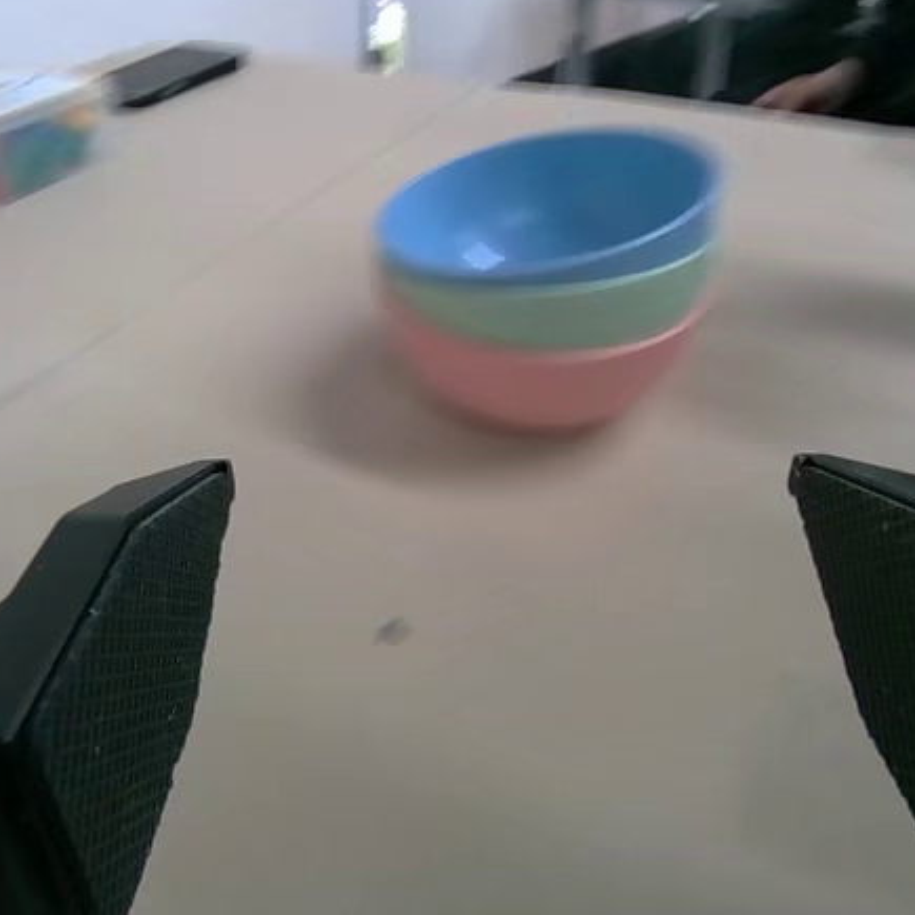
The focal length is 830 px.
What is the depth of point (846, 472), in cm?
9.1
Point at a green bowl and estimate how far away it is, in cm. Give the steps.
Pixel: (621, 310)
Opposite edges: (415, 311), (699, 294)
Apparent size = sqrt((699 - 415)^2 + (311 - 294)^2) = 285 px
Real size ≈ 10.5 cm
Depth = focal length * real size / apparent size = 830 * 10.5 / 285 = 30.6 cm
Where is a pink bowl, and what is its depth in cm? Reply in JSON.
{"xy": [560, 379], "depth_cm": 30.2}
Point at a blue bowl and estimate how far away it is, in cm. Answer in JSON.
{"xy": [468, 209], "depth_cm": 38.4}
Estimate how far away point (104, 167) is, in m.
0.625
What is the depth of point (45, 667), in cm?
6.0
